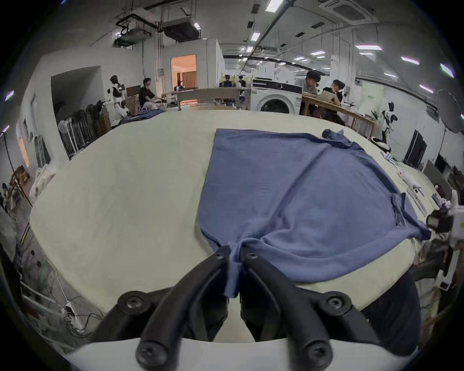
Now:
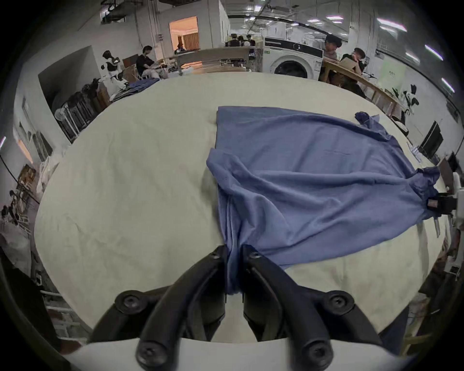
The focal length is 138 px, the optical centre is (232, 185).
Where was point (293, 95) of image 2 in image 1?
[271, 125]
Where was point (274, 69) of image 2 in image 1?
[260, 107]
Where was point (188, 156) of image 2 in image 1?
[192, 157]
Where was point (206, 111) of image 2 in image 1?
[205, 134]
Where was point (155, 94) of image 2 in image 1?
[162, 121]
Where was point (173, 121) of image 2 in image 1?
[180, 139]
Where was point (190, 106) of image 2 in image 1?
[192, 131]
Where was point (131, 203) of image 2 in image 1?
[147, 180]
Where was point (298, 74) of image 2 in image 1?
[280, 111]
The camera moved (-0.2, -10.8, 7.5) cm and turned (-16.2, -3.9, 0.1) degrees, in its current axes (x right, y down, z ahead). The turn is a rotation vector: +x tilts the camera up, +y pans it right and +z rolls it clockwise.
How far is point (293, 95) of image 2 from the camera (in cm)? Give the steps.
Match in image 1: (271, 125)
Lens distortion: too large to triangulate
Depth ≈ 39.7 cm
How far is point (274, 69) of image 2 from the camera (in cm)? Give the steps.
Match in image 1: (260, 107)
Lens distortion: too large to triangulate
Depth ≈ 94.4 cm
